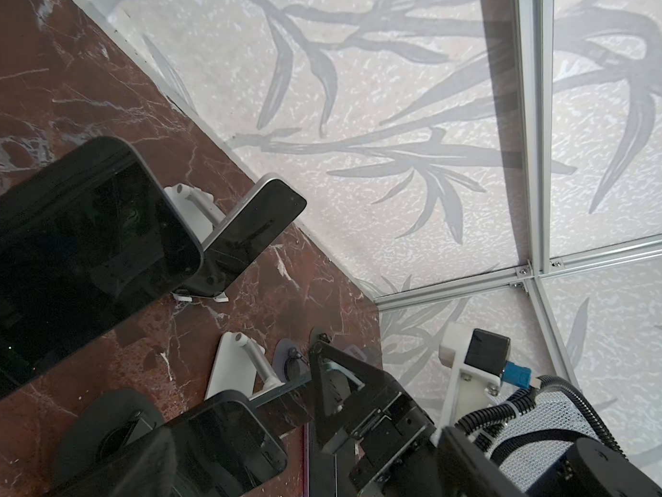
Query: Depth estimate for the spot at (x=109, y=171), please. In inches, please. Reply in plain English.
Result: The spot at (x=109, y=171) sits 5.3 in from the camera.
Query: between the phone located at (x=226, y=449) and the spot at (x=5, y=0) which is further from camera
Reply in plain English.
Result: Of the phone located at (x=226, y=449) and the spot at (x=5, y=0), the camera is farther from the spot at (x=5, y=0).
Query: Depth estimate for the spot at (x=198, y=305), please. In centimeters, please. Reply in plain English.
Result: The depth of the spot at (x=198, y=305) is 34.8 cm.
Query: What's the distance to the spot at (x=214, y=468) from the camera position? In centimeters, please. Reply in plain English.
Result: The spot at (x=214, y=468) appears at a camera distance of 18.9 cm.
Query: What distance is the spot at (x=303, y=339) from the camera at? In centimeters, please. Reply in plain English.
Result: Along the camera's viewing axis, the spot at (x=303, y=339) is 51.9 cm out.
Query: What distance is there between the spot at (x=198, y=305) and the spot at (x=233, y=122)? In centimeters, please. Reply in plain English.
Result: Going straight from the spot at (x=198, y=305) to the spot at (x=233, y=122) covers 26.3 cm.
